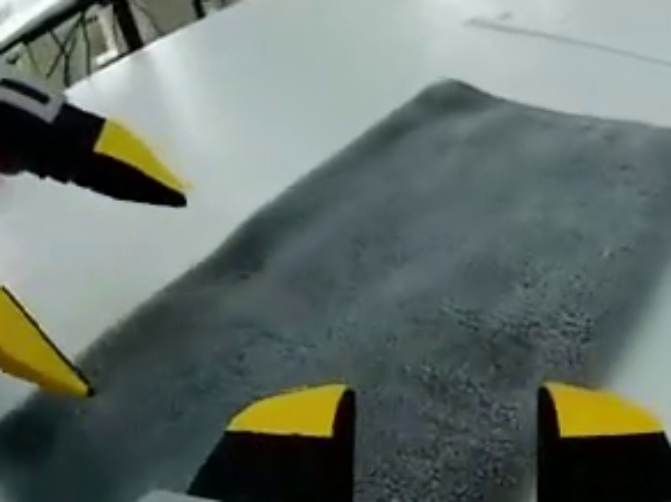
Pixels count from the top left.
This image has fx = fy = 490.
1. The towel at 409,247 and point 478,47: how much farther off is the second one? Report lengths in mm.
180 mm.
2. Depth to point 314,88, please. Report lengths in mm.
400 mm.
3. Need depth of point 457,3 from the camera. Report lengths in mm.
503 mm.
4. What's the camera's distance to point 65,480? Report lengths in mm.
164 mm.
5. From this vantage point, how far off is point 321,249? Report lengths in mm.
226 mm.
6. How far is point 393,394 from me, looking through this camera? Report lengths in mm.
166 mm.
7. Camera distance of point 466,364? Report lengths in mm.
166 mm.
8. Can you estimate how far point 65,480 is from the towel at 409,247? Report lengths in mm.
185 mm.
